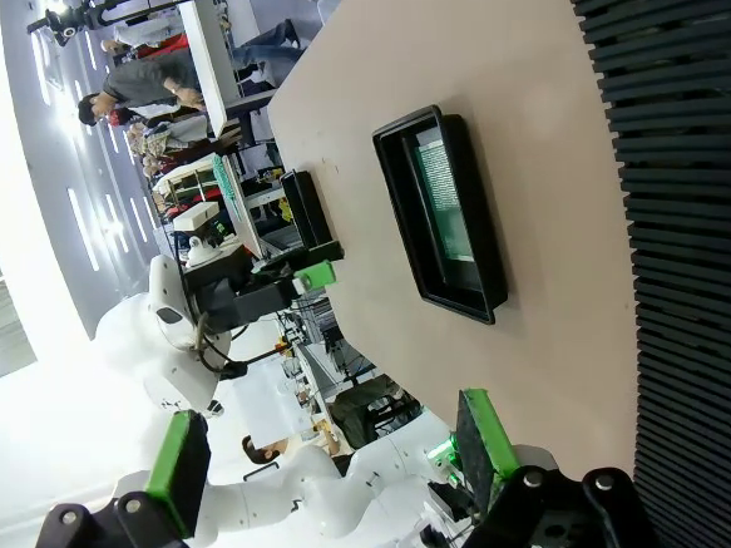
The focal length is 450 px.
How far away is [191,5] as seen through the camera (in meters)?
1.61

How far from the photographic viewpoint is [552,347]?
1.173ft

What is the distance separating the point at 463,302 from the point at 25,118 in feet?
16.05

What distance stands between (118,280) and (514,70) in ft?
20.09

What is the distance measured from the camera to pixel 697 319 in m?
0.19

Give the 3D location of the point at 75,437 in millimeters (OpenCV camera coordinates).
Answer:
(-2859, 1591, 3633)

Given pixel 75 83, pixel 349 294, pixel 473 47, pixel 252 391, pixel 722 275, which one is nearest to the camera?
pixel 722 275

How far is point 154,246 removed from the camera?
263.31 inches

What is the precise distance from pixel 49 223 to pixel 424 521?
4.19 meters

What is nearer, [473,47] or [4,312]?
[473,47]

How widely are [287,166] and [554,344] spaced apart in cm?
78.2

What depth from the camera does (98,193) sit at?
219.64 inches

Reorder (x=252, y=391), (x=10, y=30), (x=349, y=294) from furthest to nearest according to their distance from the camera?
(x=10, y=30)
(x=252, y=391)
(x=349, y=294)

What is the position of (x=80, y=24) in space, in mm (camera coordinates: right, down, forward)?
(-850, -767, 1030)

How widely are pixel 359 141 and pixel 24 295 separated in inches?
168.31

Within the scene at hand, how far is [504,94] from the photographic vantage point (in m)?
0.30

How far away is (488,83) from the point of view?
0.31 m

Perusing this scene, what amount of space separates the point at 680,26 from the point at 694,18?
12 millimetres

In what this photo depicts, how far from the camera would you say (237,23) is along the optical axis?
13.188 feet

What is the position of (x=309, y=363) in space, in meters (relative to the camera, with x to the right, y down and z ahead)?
(-0.341, 0.538, 2.696)

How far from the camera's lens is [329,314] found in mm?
2747

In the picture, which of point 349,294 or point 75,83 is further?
point 75,83

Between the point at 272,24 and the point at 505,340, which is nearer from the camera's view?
the point at 505,340
